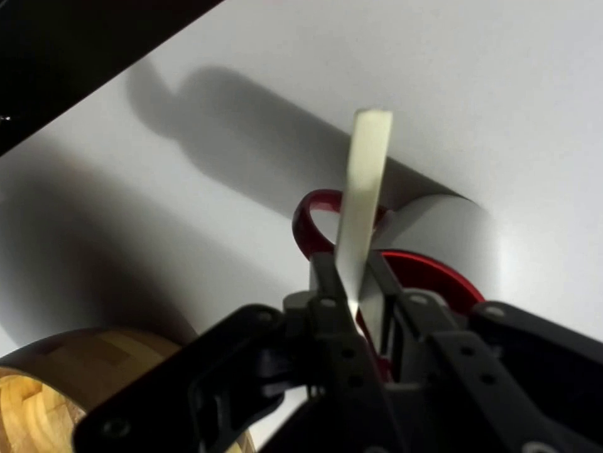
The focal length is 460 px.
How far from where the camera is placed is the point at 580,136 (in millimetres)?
257

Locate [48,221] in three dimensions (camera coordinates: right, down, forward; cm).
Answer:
(-29.3, -0.6, 51.4)

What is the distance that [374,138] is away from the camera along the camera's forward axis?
0.486 ft

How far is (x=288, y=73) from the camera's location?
1.041 ft

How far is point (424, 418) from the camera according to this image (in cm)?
9.0

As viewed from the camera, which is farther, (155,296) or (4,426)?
(4,426)

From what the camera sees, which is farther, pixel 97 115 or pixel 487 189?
pixel 97 115

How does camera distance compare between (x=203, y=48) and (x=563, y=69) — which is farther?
(x=203, y=48)

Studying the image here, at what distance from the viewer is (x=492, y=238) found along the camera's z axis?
0.278m

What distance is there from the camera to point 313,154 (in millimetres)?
332

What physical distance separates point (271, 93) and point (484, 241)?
17.3 cm

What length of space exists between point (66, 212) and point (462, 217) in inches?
16.44

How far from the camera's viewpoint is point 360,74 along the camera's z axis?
297 millimetres

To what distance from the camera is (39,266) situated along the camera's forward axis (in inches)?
22.04

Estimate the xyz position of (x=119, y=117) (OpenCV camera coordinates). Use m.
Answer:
(-0.163, -0.097, 0.403)

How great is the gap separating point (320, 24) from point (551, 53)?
0.430ft

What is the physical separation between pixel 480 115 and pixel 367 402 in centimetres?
23.3
